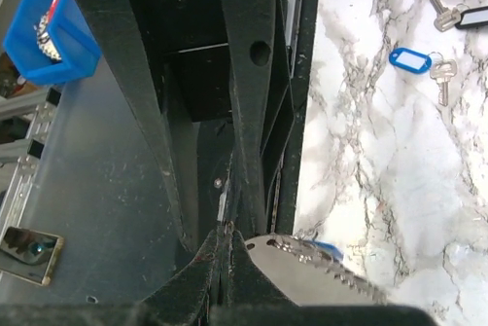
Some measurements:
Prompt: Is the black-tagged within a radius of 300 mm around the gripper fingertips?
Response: no

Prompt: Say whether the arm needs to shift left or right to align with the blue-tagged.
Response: right

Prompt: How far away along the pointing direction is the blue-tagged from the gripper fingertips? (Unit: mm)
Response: 288

